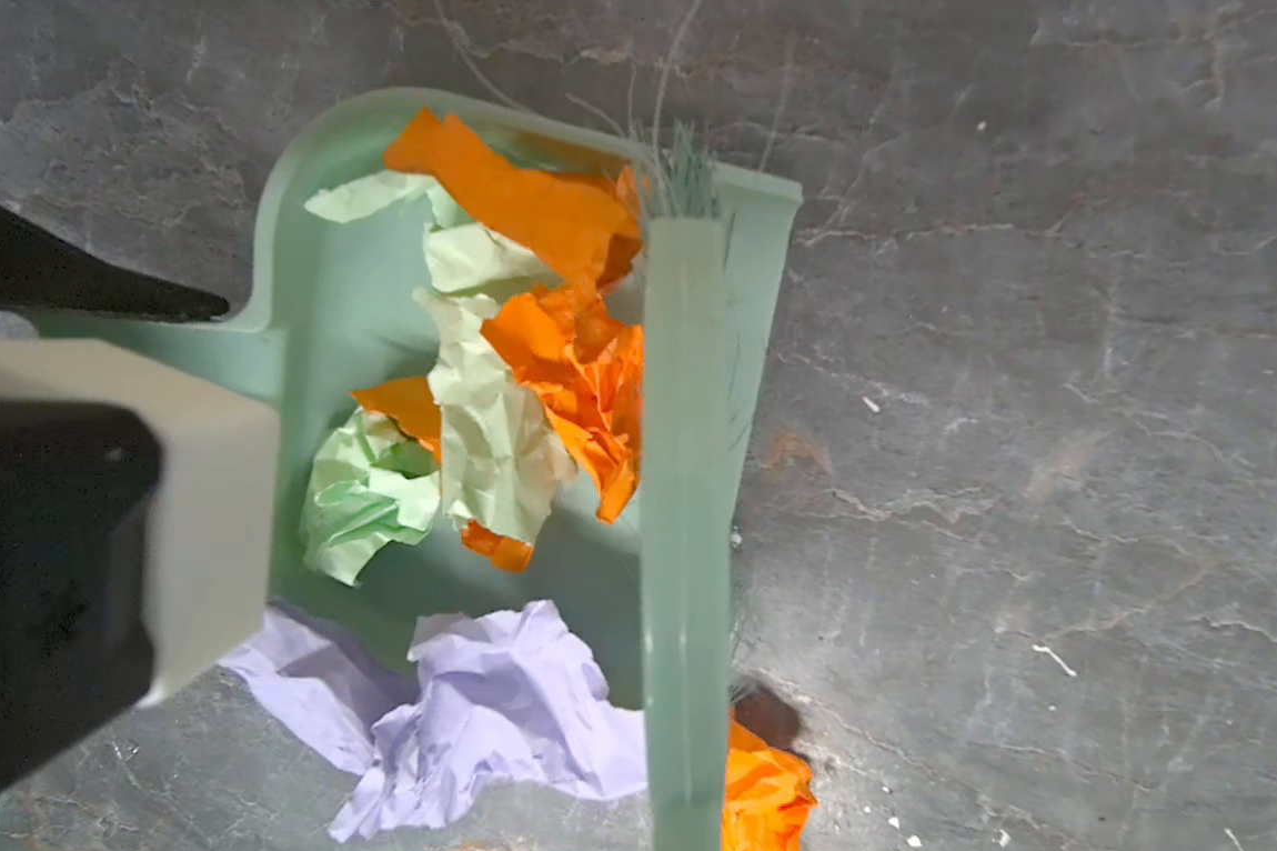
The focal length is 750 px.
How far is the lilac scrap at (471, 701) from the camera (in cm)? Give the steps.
Actual size ≈ 8.3 cm
Endpoints: (284, 728), (606, 682)
Apparent size = √((606 - 284)² + (728 - 682)²) = 325 px
Distance from the camera = focal length · actual size / apparent size = 750 · 8.3 / 325 = 19.2 cm
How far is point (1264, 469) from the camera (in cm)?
20.8
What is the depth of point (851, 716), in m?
0.231
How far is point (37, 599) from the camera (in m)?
0.063
